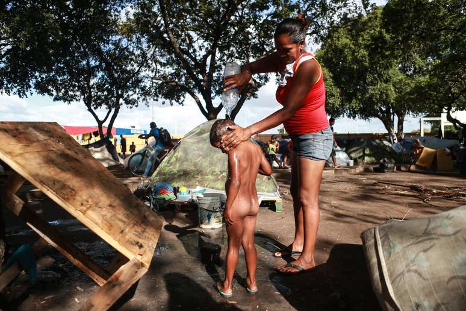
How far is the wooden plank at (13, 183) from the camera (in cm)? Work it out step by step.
Edges: (19, 174), (6, 192)
Real size ≈ 15.3 cm
Apparent size = √((19 - 6)² + (192 - 174)²) = 22 px
Focal length ≈ 330 px
Distance from the camera = focal length · real size / apparent size = 330 · 15.3 / 22 = 229.5 cm
